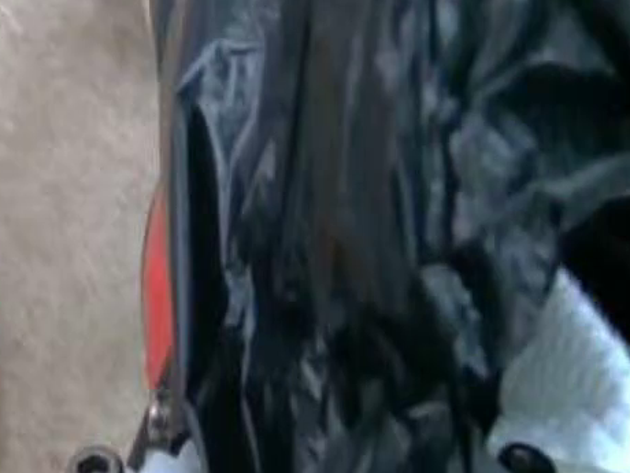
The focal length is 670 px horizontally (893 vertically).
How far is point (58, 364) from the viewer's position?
346mm

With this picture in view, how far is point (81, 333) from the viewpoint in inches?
14.05

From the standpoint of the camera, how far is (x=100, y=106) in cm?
39.5

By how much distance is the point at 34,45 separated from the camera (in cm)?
38.8

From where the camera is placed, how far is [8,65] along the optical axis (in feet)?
1.239

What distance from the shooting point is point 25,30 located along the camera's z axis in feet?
1.271

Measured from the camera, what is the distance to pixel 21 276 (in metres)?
0.348

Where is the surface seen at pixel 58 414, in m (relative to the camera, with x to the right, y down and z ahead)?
(-0.137, 0.071, 0.339)

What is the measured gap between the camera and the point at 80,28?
0.403 m

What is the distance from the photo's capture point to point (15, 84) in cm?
37.6
